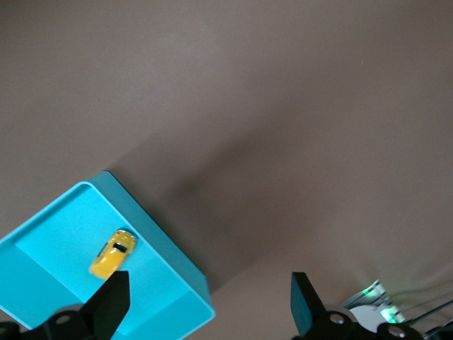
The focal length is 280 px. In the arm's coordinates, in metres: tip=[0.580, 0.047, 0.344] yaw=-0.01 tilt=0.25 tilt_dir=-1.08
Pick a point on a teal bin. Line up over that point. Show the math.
Teal bin: pixel (173, 265)
Spot straight below the gripper: (198, 149)
Offset right in the picture ~ -0.053 m
Offset up in the picture ~ -0.175 m
Picture right, in the arm's axes = (cos(yaw), sin(yaw)) = (cos(-0.01), sin(-0.01)) = (1.000, -0.010)
Picture up, in the arm's axes = (-sin(yaw), cos(yaw)) = (0.010, 1.000)
Move = offset right * picture right + offset up * picture up = -0.053 * (1.000, -0.010) + (-0.175) * (0.010, 1.000) = (-0.055, -0.174) m
New position = tip + move = (0.580, 0.047) + (-0.055, -0.174) = (0.525, -0.127) m
Distance to move = sqrt((-0.055)**2 + (-0.174)**2) = 0.182 m
Lined up before moving (within 0.02 m)? 0.182 >= 0.02, so no
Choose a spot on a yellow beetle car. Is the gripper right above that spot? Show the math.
Yellow beetle car: pixel (112, 253)
Spot straight below the gripper: (198, 149)
Offset right in the picture ~ -0.166 m
Offset up in the picture ~ -0.175 m
Picture right, in the arm's axes = (cos(yaw), sin(yaw)) = (cos(-0.01), sin(-0.01)) = (1.000, -0.010)
Picture up, in the arm's axes = (-sin(yaw), cos(yaw)) = (0.010, 1.000)
Move = offset right * picture right + offset up * picture up = -0.166 * (1.000, -0.010) + (-0.175) * (0.010, 1.000) = (-0.168, -0.173) m
New position = tip + move = (0.580, 0.047) + (-0.168, -0.173) = (0.412, -0.126) m
Distance to move = sqrt((-0.168)**2 + (-0.173)**2) = 0.241 m
Lined up (within 0.02 m)? 0.241 >= 0.02, so no
